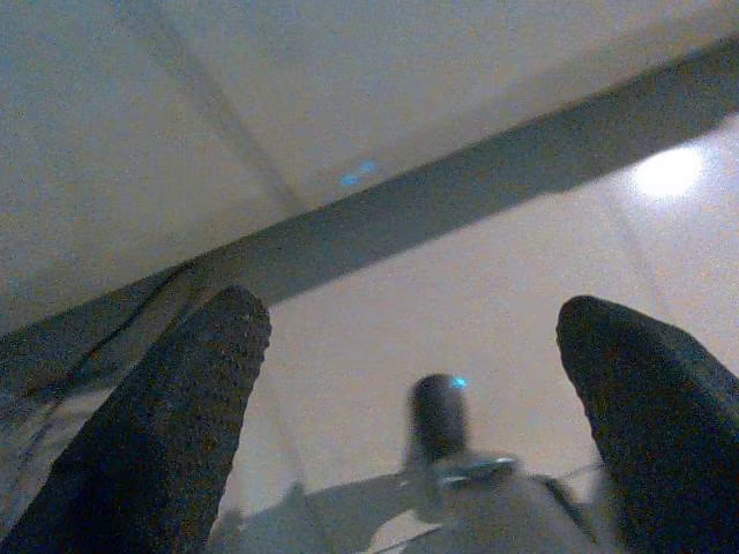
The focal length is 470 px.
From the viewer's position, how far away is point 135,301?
672mm

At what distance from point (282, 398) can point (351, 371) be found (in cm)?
10.5

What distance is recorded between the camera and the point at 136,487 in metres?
0.060

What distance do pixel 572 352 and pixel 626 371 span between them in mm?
21

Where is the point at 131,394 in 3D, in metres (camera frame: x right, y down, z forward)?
(-0.035, 0.017, 0.067)

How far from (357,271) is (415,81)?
326 mm

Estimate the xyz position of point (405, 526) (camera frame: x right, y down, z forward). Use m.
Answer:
(0.044, 0.336, 0.624)

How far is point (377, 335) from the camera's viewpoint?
658mm

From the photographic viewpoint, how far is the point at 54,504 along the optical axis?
0.056 metres

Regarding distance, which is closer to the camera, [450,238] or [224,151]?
[224,151]

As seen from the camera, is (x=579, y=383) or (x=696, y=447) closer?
(x=696, y=447)

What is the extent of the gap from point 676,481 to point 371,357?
0.597 m

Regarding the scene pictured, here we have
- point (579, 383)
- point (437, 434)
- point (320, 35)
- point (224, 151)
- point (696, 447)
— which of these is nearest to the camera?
point (696, 447)

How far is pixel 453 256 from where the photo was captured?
0.663m

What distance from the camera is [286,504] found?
636 millimetres

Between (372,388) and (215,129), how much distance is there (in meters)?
0.422

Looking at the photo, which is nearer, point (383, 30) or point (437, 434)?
point (383, 30)

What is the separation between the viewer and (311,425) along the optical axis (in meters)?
0.647

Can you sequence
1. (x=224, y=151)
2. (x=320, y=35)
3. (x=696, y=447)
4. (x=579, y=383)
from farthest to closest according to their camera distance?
(x=224, y=151) > (x=320, y=35) > (x=579, y=383) > (x=696, y=447)

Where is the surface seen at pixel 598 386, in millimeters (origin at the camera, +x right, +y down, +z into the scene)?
(43, 21, 88)

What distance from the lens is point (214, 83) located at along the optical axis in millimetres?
287

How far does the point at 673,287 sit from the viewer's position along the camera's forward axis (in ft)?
2.127

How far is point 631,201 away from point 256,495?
26.27 inches
